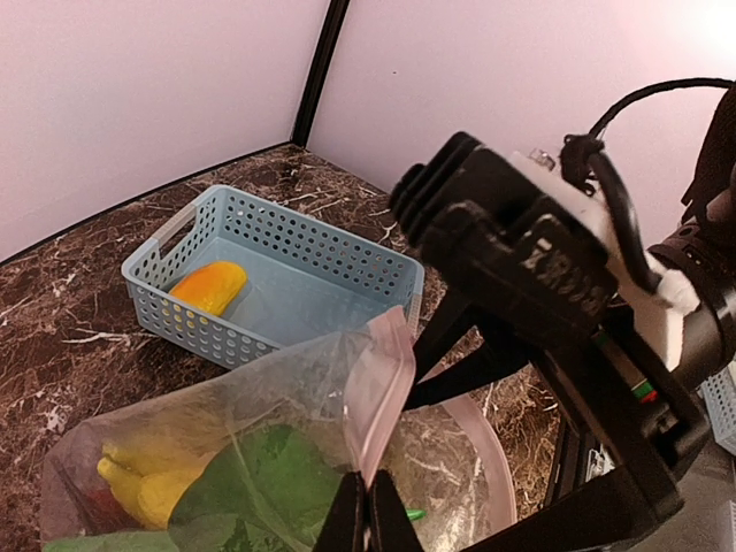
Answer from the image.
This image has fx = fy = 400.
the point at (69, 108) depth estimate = 38.6 cm.
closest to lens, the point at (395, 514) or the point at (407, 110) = The point at (395, 514).
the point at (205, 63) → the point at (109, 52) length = 18.5 cm.
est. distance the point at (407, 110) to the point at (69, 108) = 63.5 cm.
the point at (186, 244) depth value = 45.3 cm.
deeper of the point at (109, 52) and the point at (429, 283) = The point at (429, 283).
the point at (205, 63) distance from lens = 55.0 cm.
